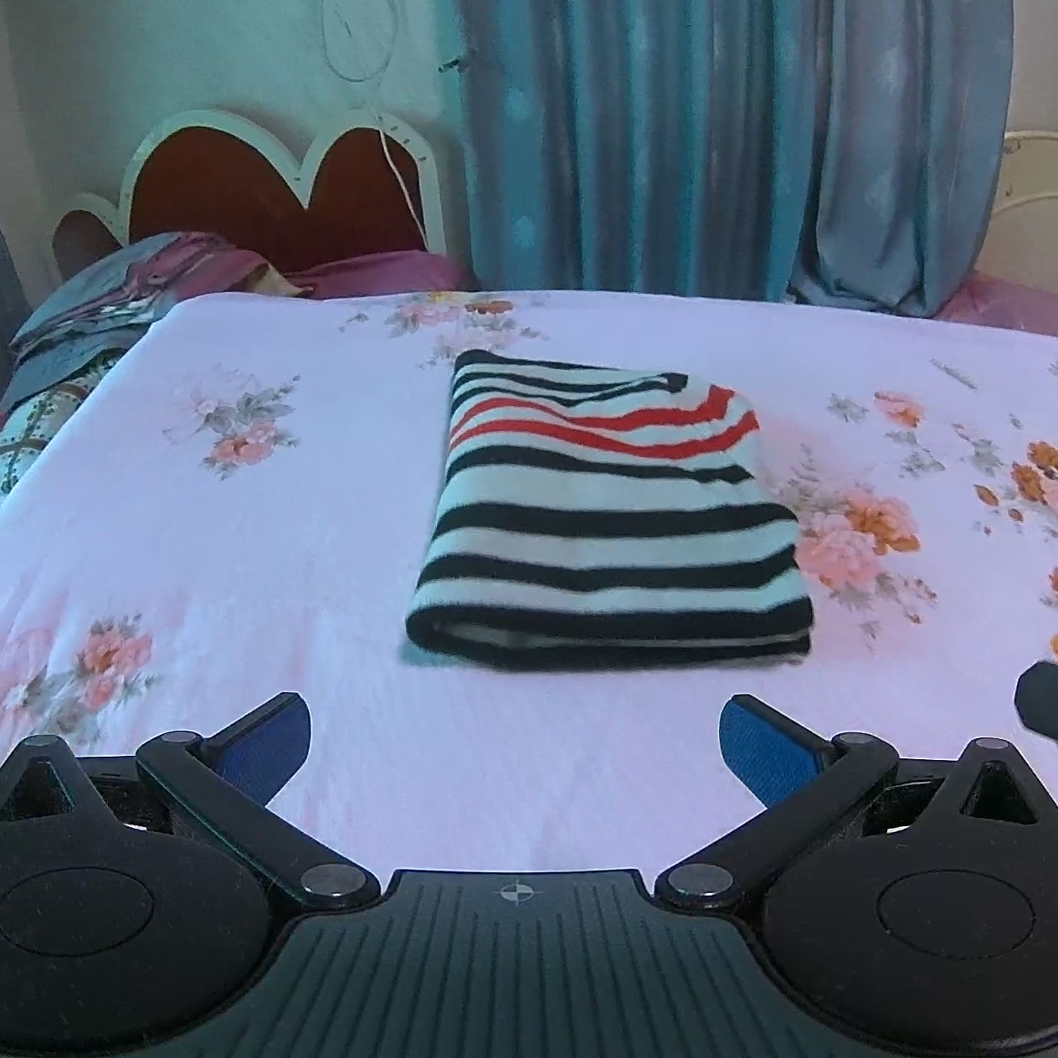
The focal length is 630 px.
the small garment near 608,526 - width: 20.3 cm
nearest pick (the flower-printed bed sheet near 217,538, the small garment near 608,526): the small garment
